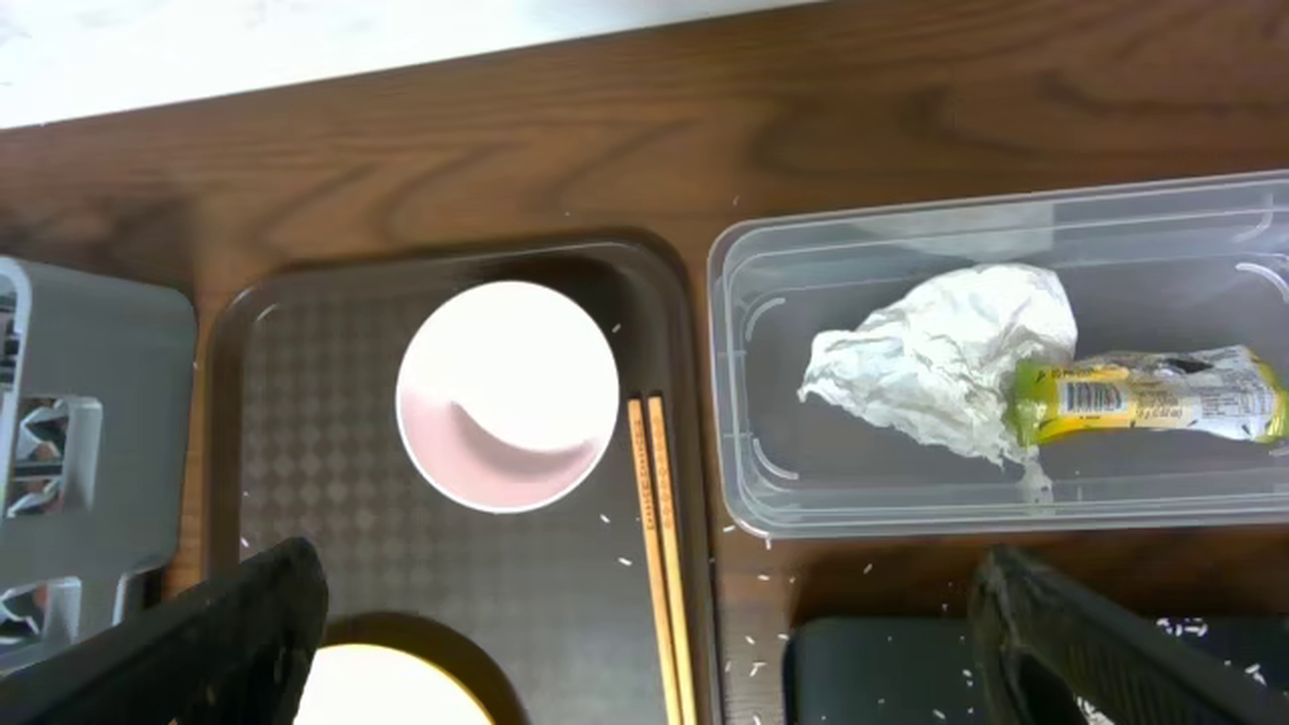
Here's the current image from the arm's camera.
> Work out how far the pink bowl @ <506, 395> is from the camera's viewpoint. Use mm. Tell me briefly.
The pink bowl @ <506, 395> has a depth from the camera of 380 millimeters.
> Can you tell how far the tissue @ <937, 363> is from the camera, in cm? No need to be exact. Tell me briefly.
The tissue @ <937, 363> lies at roughly 33 centimeters from the camera.
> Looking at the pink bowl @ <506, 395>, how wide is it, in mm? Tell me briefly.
The pink bowl @ <506, 395> has a width of 123 millimeters.
